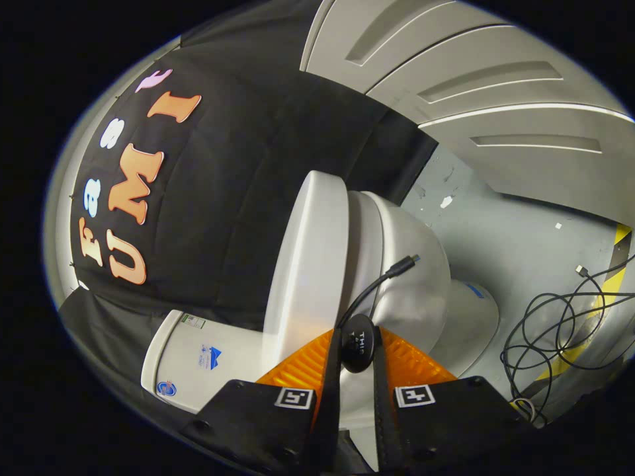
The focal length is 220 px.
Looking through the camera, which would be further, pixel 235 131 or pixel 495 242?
pixel 235 131

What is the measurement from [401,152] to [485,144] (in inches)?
33.54

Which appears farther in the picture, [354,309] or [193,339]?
[193,339]

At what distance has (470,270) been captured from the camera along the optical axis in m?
0.50

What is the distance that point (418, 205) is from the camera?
859 mm

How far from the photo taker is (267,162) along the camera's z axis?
0.95 meters

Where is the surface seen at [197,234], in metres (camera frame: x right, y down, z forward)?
(-0.636, -0.028, 1.017)

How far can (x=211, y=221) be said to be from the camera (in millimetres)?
1008

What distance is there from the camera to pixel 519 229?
37.0 centimetres

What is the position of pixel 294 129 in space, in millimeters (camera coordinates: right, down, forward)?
(-133, -584, 911)

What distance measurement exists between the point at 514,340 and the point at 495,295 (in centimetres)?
15.4

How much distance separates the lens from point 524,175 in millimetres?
254

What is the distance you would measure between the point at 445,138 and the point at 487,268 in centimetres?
40.3

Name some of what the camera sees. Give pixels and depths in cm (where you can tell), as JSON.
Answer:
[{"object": "white tank", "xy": [200, 357], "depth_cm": 40.4}, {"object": "grey panelled door", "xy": [497, 85]}, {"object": "loose cable", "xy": [385, 277]}, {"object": "seat", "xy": [366, 250]}, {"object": "white toilet lid", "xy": [309, 264], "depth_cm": 15.0}, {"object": "black oval tag", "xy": [359, 344]}]

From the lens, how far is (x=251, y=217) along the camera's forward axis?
3.429 ft

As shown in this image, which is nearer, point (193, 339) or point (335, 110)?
point (193, 339)

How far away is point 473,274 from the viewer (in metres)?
0.49

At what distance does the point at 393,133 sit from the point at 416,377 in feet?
3.93
